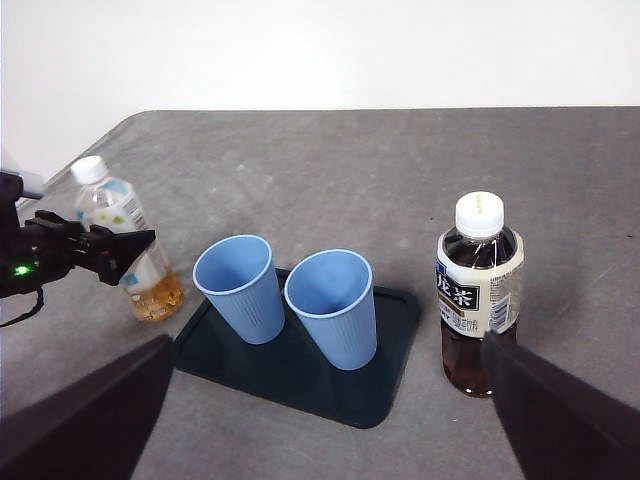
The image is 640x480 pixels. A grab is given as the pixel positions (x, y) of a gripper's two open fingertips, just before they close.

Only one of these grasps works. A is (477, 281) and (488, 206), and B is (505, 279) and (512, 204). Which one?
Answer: A

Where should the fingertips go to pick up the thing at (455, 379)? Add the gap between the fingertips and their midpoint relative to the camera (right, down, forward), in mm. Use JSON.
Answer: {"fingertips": [[424, 237], [536, 248]], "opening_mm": 75, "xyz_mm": [105, 3, 317]}

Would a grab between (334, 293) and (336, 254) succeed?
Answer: Yes

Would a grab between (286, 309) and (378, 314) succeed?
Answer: Yes

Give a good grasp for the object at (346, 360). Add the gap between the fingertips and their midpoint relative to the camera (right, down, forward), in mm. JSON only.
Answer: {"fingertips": [[289, 314], [377, 284]], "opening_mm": 90, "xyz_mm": [5, 58, 432]}

